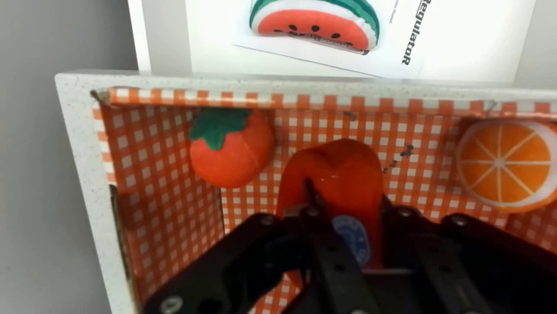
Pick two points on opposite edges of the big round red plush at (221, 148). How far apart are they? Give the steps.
True size ≈ 5.2 cm
Edges: (189, 148), (273, 148)
Size in pixels = 273 − 189 = 84 px
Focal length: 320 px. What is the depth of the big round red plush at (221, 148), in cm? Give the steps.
Distance from the camera = focal length × true size / size in pixels = 320 × 5.2 / 84 = 19.8 cm
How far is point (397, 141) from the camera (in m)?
0.222
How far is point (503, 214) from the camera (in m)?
0.225
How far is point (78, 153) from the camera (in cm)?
27.7
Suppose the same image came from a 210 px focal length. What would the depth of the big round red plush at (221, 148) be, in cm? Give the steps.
Distance from the camera = focal length × true size / size in pixels = 210 × 5.2 / 84 = 13.0 cm
